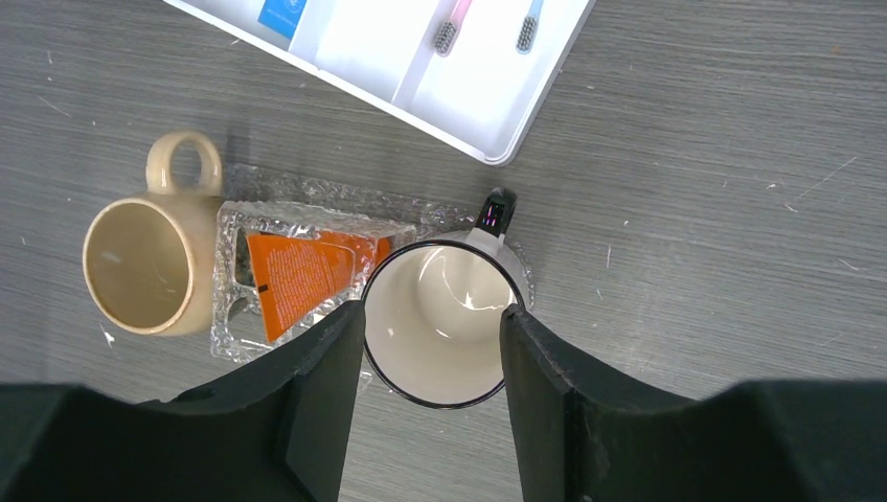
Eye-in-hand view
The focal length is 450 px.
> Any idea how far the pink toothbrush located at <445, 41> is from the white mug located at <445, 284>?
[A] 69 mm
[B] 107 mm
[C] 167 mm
C
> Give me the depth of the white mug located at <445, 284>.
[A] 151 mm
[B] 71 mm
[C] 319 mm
C
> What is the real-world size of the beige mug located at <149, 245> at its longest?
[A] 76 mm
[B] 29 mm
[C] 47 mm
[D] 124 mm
D
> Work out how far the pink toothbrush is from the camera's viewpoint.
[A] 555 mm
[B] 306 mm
B
